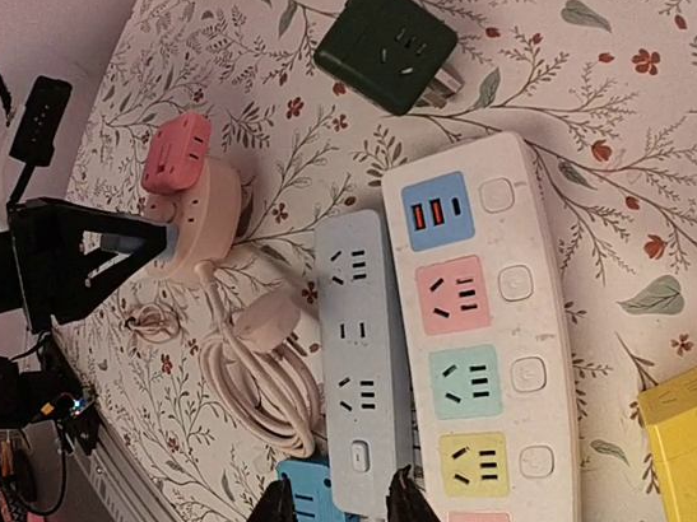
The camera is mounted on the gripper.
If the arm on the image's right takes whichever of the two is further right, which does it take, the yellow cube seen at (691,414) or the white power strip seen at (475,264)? The yellow cube.
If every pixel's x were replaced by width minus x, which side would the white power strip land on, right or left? Left.
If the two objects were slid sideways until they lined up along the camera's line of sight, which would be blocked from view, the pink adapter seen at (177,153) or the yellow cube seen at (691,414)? The pink adapter.
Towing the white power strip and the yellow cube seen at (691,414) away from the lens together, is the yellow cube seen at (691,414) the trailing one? Yes.
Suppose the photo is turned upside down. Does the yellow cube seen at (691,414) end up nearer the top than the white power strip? Yes.
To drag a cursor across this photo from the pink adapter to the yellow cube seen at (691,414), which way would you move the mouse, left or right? Right.
